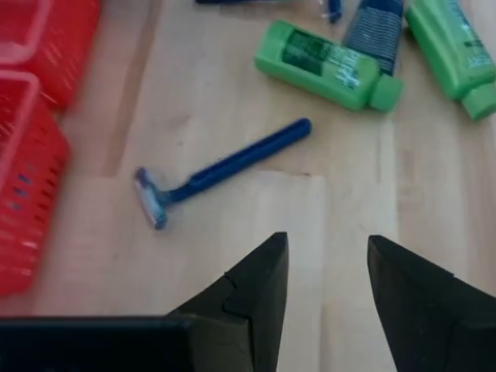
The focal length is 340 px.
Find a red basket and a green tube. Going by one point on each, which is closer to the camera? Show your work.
Red basket: at (13, 138), depth ~ 15.3 cm
Green tube: at (301, 58), depth ~ 21.6 cm
Comparison: 15.3 < 21.6
Closer to the camera: red basket
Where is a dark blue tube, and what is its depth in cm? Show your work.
Position in the image: (372, 36)
Edge pixels: (349, 28), (398, 38)
Apparent span = sqrt((398 - 349)**2 + (38 - 28)**2) = 50 px
True span ~ 3.7 cm
Depth = focal length * true span / apparent span = 340 * 3.7 / 50 = 25.2 cm
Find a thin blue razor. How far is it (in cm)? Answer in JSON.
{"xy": [158, 199], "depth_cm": 19.5}
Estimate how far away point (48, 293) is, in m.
0.18
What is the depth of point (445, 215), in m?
0.21
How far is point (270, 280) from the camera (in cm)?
7.3
